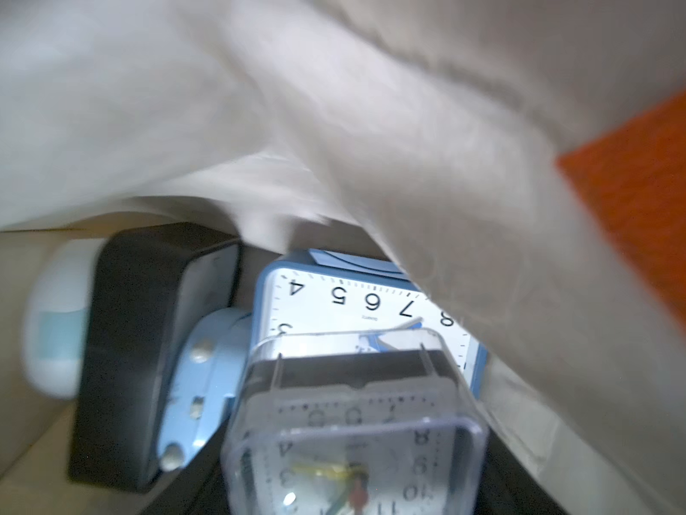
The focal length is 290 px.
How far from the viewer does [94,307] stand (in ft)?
0.511

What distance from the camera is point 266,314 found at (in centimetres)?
18.3

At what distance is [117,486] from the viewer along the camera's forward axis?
0.170 meters

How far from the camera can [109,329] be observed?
0.157 meters

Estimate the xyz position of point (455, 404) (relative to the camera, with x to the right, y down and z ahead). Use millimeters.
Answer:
(26, 31, 66)

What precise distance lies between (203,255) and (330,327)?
86mm

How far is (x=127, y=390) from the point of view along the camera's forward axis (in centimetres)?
16.0

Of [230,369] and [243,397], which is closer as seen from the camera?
[243,397]

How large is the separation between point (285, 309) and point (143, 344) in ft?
0.244

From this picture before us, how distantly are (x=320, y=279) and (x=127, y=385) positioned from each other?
11.4 centimetres

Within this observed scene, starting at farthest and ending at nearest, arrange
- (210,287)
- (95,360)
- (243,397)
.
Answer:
(210,287) → (95,360) → (243,397)

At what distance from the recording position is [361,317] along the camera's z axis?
0.597ft

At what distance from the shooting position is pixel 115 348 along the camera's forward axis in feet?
0.518

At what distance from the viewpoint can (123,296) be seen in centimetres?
15.5

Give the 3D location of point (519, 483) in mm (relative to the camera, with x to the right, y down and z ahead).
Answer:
(37, 44, 60)

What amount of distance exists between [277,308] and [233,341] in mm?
34

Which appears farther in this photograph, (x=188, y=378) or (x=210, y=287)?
(x=210, y=287)
